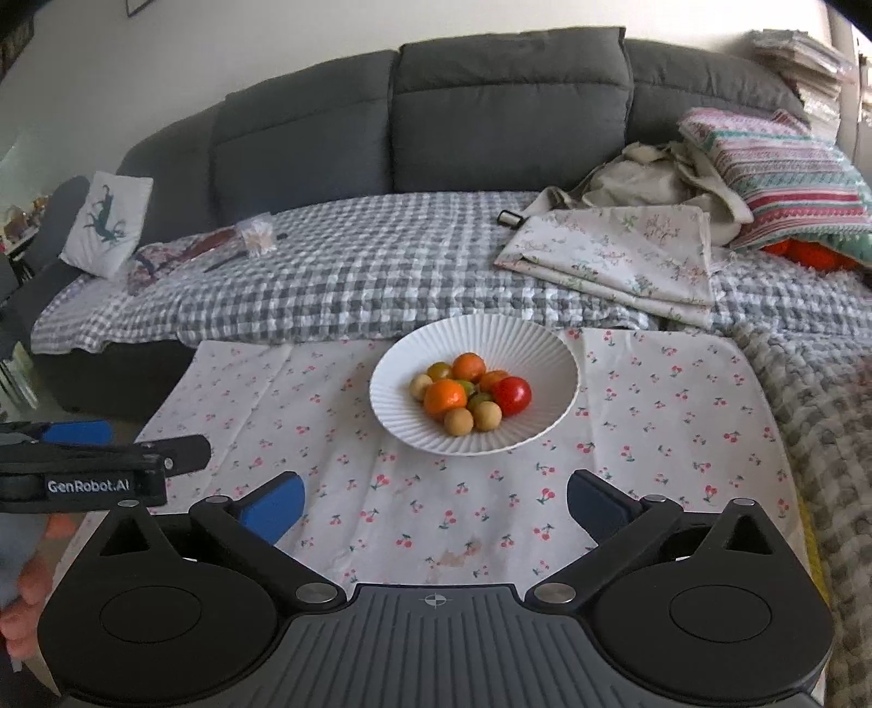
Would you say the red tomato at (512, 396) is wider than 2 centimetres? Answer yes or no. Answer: yes
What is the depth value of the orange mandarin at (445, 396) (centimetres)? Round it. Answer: From where the picture was taken, the orange mandarin at (445, 396) is about 38 centimetres away.
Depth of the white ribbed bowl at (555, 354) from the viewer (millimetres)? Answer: The camera sees the white ribbed bowl at (555, 354) at a depth of 424 millimetres.
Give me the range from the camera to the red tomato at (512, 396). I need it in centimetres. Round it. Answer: Along the camera's viewing axis, the red tomato at (512, 396) is 38 centimetres out.
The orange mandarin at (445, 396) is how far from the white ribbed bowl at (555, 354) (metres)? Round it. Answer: From the white ribbed bowl at (555, 354) to the orange mandarin at (445, 396) it is 0.13 metres.
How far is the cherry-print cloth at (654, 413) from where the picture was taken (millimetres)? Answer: Measured from the camera, the cherry-print cloth at (654, 413) is 376 millimetres away.
